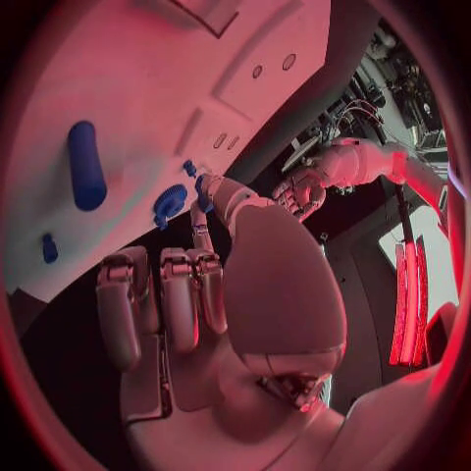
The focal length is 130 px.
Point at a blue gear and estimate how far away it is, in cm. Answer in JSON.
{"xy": [171, 201], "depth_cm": 19.0}
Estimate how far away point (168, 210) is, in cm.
19.7
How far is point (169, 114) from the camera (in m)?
0.09
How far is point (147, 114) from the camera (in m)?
0.07
